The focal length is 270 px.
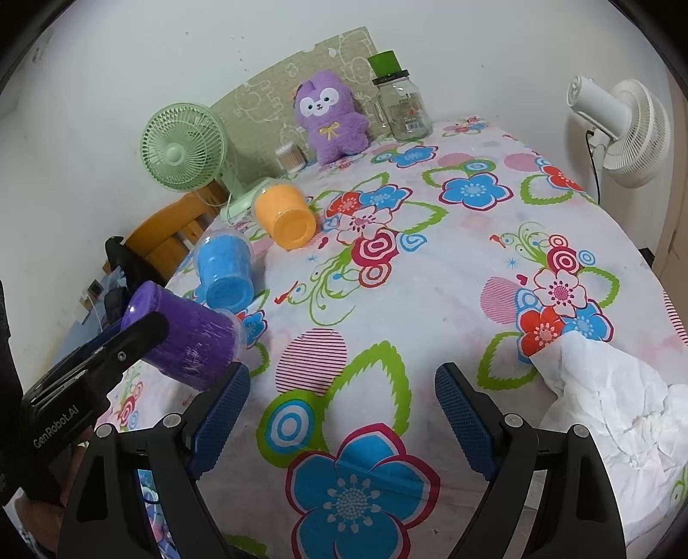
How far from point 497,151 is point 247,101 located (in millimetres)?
590

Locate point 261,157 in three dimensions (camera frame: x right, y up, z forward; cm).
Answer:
(-22.0, 37.5, 63.2)

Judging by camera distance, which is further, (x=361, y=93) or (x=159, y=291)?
(x=361, y=93)

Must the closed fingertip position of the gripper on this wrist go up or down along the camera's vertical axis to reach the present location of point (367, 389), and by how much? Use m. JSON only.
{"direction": "down", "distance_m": 0.021}

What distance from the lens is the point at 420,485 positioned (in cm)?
10.0

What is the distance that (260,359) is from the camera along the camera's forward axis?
0.21 metres

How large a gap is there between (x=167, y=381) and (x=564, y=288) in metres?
0.39

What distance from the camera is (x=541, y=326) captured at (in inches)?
4.88

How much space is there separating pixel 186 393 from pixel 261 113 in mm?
648

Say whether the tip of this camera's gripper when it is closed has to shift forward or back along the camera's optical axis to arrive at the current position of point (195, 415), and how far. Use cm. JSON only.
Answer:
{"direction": "back", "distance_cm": 5.7}

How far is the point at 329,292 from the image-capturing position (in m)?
0.23

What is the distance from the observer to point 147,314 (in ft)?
0.40

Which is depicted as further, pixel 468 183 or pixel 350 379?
pixel 468 183

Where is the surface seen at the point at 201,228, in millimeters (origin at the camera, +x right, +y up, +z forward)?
(-475, 222, 786)

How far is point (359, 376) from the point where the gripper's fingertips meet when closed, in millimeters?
37

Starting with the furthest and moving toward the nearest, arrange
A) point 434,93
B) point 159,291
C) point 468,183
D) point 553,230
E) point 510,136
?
point 434,93 > point 510,136 > point 468,183 > point 553,230 > point 159,291

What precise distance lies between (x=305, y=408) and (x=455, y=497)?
107mm

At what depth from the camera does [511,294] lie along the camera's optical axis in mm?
148

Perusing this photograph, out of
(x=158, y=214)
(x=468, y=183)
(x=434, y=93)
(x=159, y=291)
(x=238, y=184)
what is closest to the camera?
(x=159, y=291)

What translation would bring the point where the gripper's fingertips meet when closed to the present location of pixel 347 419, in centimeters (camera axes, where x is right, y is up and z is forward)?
(0.2, -3.7, 1.5)

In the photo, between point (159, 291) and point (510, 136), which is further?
point (510, 136)

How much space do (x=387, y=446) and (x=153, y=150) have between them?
662 millimetres

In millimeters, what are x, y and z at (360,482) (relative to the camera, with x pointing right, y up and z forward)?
(10, -99, 113)

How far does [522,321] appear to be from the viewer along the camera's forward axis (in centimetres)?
13.3

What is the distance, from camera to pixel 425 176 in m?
0.31

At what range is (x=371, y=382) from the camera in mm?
154

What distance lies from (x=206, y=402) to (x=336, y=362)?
4.20 inches
